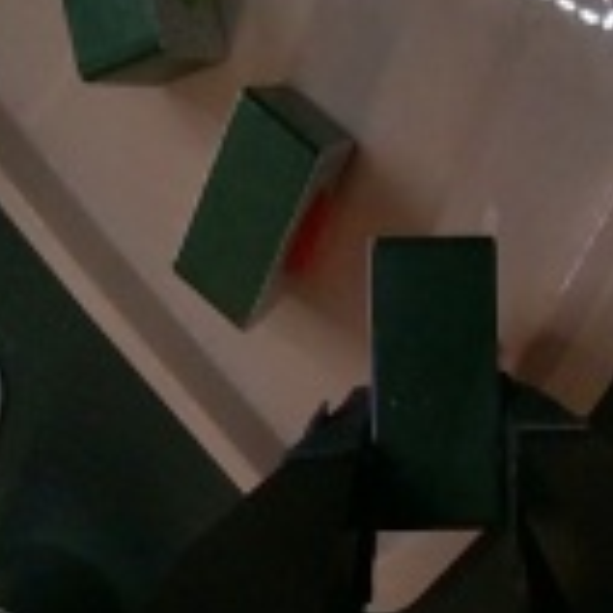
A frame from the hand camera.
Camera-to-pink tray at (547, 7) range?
It's 7.1 inches away.
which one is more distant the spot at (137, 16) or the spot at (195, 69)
It's the spot at (195, 69).
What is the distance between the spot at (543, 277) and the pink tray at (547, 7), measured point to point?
Roughly 2.0 inches in a straight line.
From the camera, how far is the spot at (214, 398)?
Roughly 8.2 inches from the viewpoint.
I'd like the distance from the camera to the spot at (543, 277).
About 7.4 inches.
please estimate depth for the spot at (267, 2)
Somewhere near 7.8 inches.
